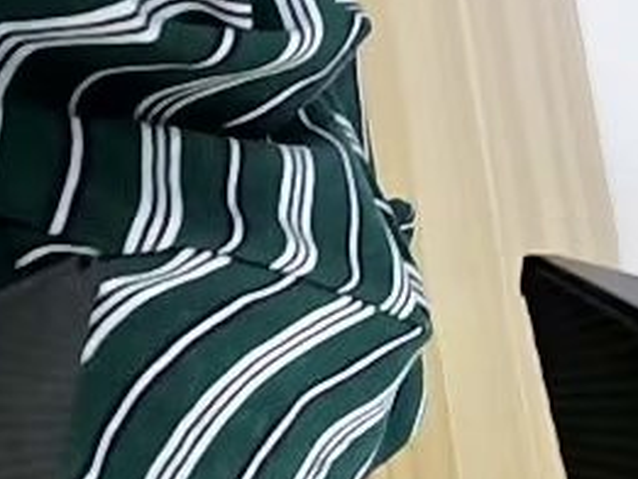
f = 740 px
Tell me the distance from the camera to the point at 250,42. 5.9 inches
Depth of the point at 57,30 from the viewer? 4.6 inches
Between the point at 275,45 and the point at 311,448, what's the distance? 4.0 inches
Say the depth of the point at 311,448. 7.6 inches
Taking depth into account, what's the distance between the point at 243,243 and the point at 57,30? 2.8 inches
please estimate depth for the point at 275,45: 6.2 inches
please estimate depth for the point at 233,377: 6.6 inches
